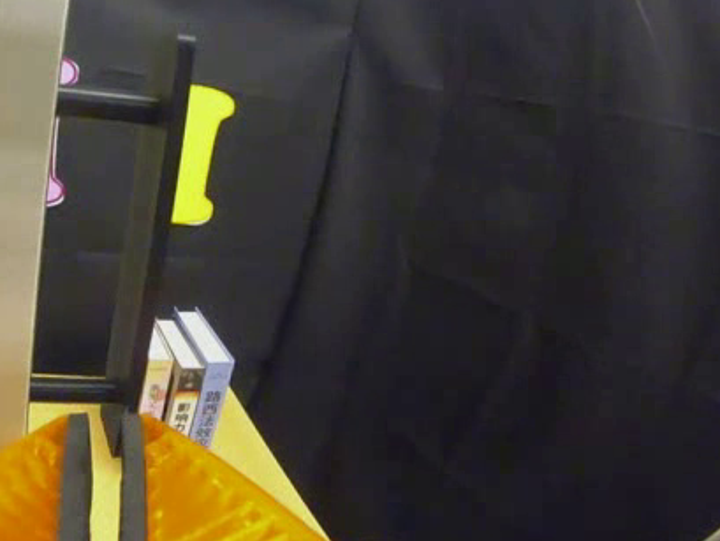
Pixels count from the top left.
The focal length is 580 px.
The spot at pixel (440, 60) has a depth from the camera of 91.8 centimetres.
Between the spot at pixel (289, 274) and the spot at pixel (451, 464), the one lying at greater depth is the spot at pixel (289, 274).
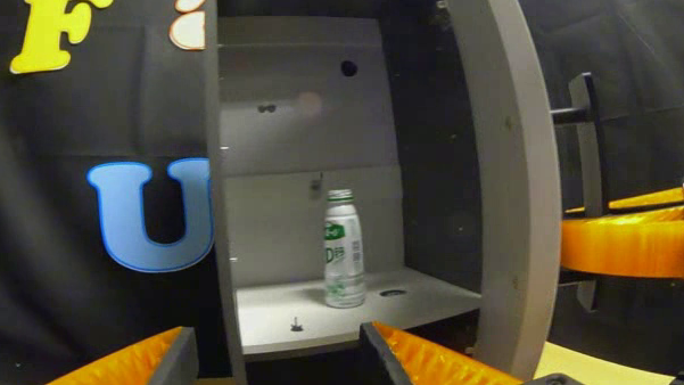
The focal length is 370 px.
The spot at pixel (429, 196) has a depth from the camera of 65.4 centimetres.
